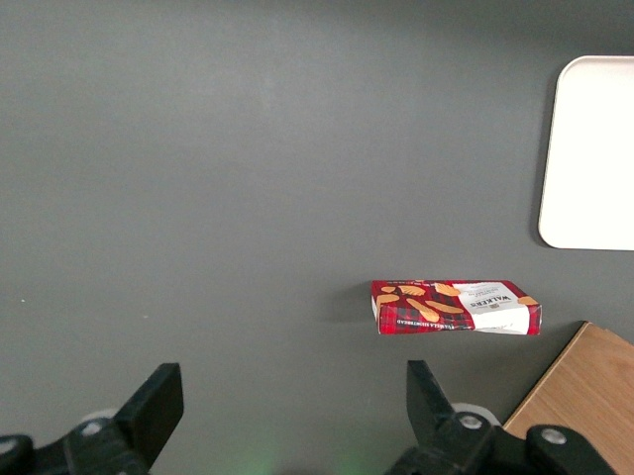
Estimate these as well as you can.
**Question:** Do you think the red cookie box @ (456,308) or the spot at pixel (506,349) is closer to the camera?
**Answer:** The red cookie box @ (456,308).

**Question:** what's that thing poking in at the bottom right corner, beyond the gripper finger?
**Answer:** a wooden board or block

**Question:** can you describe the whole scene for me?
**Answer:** a plain grey surface has a red tartan box with cookie pictures lying on it, right of center. a white rounded-corner tray or panel is cut off at the right edge, and the corner of something wooden pokes in at the lower right. two black gripper fingers reach in from the bottom.

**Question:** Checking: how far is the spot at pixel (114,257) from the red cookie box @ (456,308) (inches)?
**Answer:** 20.5 in.

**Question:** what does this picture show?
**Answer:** a gripper's view of a grey surface with a red cookie box, a white tray-like object and a piece of wood on the right side.

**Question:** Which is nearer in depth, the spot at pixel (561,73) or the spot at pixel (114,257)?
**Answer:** The spot at pixel (561,73).

